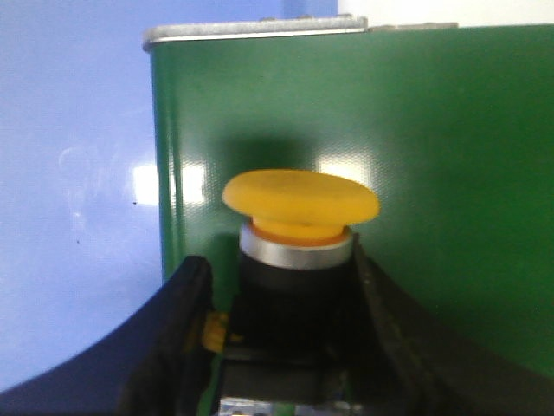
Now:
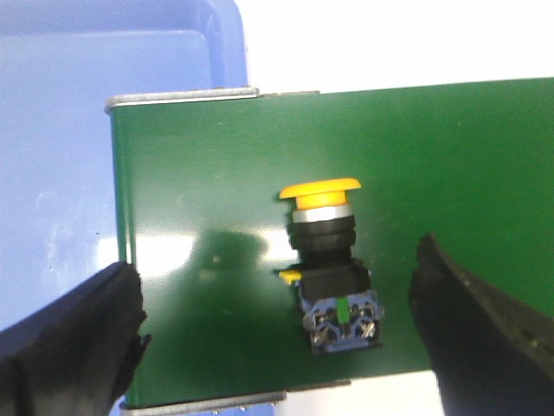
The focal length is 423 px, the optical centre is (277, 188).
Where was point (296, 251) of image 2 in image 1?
moved
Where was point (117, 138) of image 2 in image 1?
[160, 88]
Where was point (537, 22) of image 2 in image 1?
out of view
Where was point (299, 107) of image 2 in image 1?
[423, 50]
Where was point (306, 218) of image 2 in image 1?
moved
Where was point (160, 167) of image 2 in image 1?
[219, 133]
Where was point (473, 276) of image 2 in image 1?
on the gripper
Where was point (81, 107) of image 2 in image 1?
[112, 37]
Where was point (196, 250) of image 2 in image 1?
hidden
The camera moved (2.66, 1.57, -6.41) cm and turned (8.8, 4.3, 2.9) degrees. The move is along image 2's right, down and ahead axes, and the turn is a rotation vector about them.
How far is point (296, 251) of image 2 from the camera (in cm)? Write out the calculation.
Match in image 1: it moved, so can't triangulate
Estimated depth ≈ 21.8 cm
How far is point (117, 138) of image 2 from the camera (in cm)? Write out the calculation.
Match in image 1: (160, 88)
Lens distortion: small
Corrected for the turn = (160, 88) rotated by (-8.8, -4.3, -2.9) degrees = (125, 160)
Disparity in y = 160 - 138 = 22 px
Pixels from centre = 160 - 188 = -28 px
Depth = (focal length · move down - pixels from centre · move ahead) / disparity = (423 · 1.57 - (-28) · (-6.41)) / 22 = (664.11 - 179.48) / 22 = 484.63 / 22 = 22.0 cm
